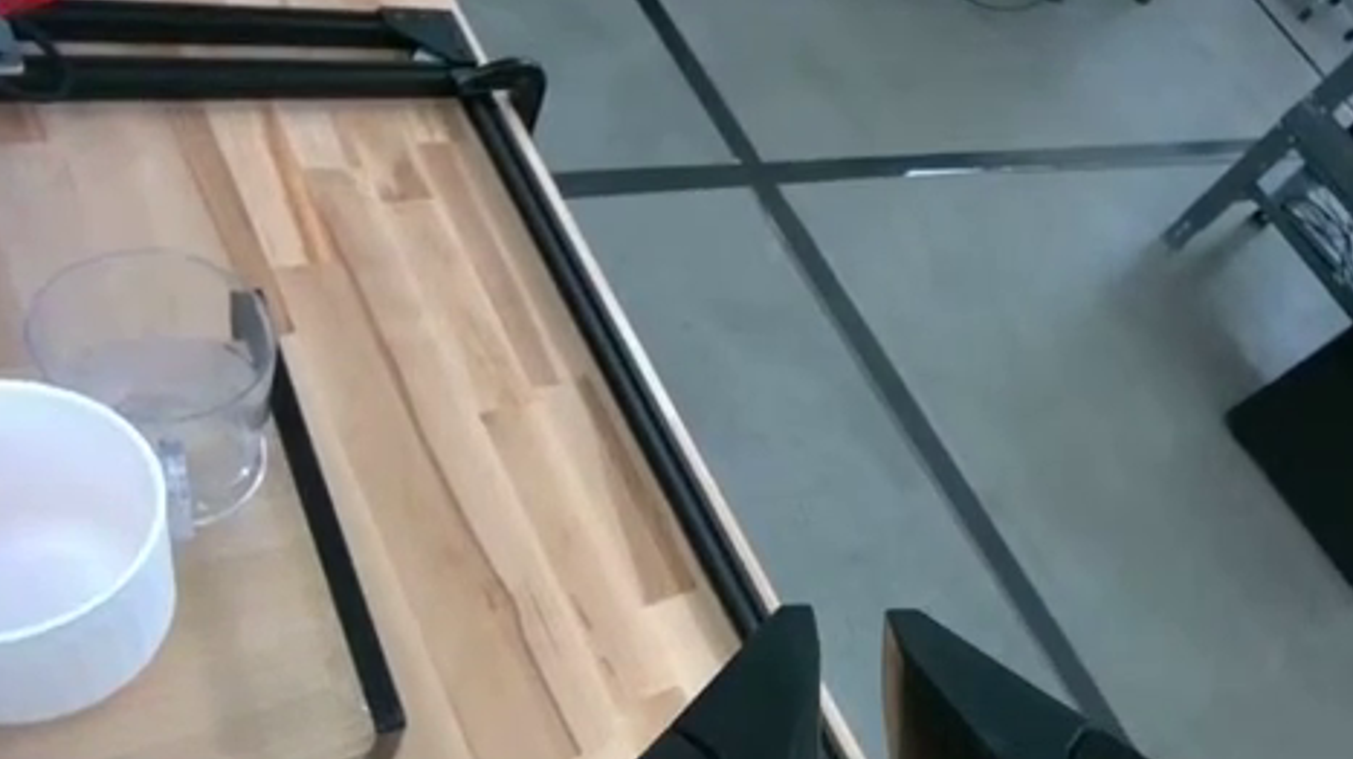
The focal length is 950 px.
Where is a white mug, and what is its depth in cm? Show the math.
Position in the image: (18, 577)
Endpoints: (18, 383), (18, 722)
Size in pixels = 722 − 383 = 339 px
Actual size ≈ 11.0 cm
Depth = focal length × actual size / size in pixels = 950 × 11.0 / 339 = 30.8 cm
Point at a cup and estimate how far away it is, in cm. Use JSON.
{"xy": [146, 331], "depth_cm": 35.6}
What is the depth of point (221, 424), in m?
0.338
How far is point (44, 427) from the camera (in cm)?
28.7
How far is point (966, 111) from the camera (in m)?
2.830
